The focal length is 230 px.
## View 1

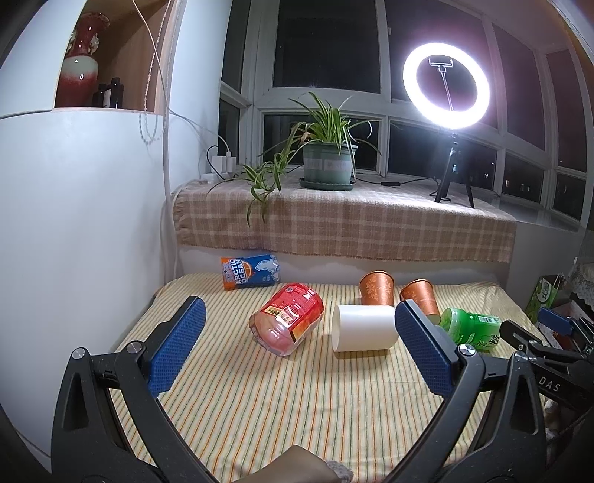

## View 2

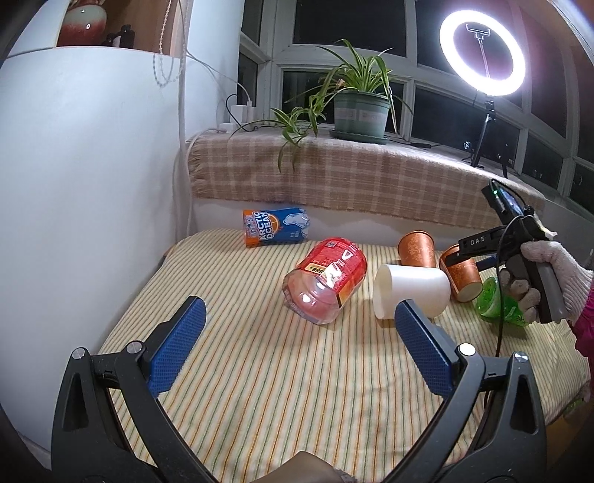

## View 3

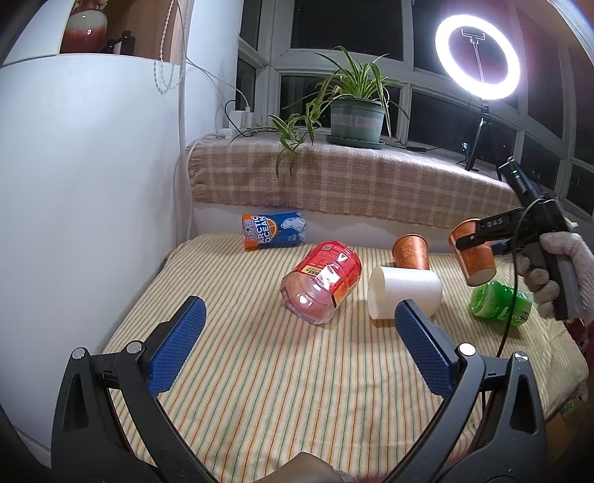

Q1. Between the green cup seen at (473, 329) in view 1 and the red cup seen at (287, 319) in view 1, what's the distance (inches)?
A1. 12

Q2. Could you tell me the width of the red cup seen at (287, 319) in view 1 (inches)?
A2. 3

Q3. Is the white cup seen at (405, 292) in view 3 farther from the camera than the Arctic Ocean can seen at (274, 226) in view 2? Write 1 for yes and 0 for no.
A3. 0

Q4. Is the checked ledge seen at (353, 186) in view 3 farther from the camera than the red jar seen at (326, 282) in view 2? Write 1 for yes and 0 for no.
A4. 1

